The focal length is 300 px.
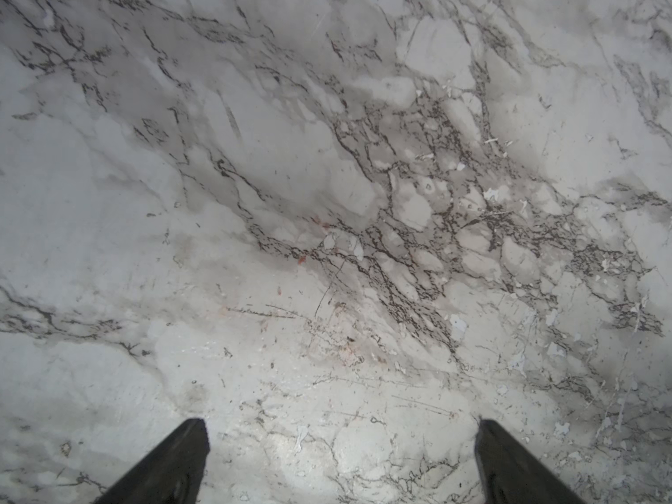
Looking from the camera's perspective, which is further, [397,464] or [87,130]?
[397,464]

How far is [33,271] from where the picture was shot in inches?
5.73

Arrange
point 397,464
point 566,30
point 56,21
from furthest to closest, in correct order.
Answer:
point 566,30 → point 397,464 → point 56,21

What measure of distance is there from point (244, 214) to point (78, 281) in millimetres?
87

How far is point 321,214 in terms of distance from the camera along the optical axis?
18.1cm

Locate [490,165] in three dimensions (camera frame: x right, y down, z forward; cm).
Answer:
(10.7, -5.5, 21.0)

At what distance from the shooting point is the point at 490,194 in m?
0.210

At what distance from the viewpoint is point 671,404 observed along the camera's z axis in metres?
0.259

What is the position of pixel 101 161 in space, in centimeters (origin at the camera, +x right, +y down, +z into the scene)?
(-11.8, -4.2, 15.2)

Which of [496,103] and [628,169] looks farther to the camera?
[628,169]

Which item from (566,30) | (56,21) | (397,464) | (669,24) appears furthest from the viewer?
(669,24)

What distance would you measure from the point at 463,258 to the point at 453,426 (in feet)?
0.360

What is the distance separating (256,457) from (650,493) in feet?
1.131

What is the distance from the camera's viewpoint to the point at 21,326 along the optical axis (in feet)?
0.474

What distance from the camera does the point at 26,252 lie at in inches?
5.70

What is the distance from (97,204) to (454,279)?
0.693ft

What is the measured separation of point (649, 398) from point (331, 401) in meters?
0.283

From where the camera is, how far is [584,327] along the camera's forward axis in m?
0.232

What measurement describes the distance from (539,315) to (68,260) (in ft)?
0.977

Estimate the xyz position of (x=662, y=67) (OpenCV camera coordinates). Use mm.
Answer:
(269, -142, 251)

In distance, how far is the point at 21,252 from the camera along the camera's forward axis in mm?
144

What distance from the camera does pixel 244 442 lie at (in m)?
0.171

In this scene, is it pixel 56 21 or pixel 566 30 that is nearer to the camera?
pixel 56 21
